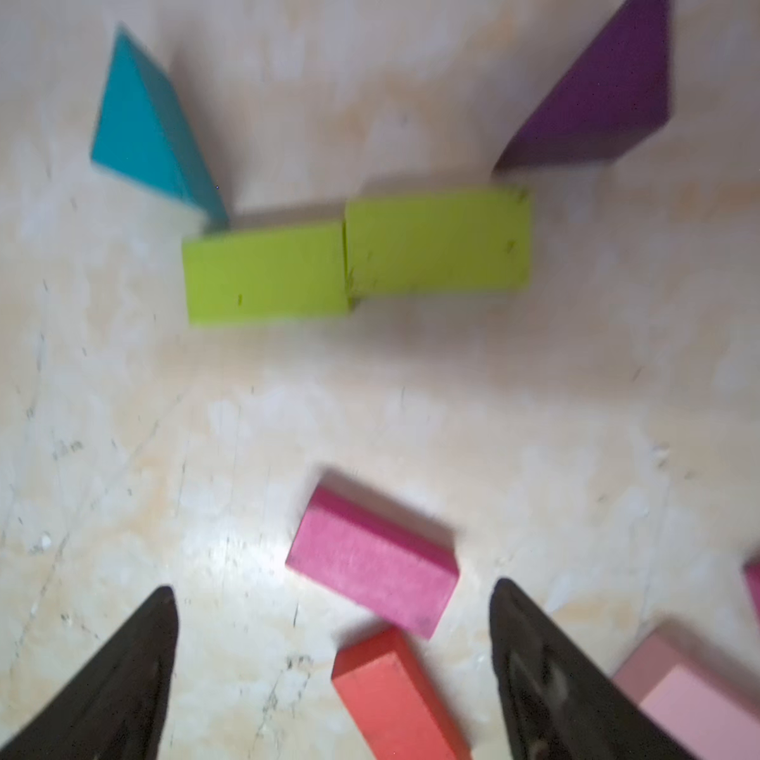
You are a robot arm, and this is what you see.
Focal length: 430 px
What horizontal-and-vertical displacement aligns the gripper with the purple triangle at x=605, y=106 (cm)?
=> 7.6 right; 9.7 up
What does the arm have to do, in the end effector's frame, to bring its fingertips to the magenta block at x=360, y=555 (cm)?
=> 1.2 right; 4.0 down; 5.2 forward
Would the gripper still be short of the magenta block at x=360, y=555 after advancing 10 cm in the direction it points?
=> no
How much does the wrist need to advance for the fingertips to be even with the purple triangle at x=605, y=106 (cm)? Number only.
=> 7.5
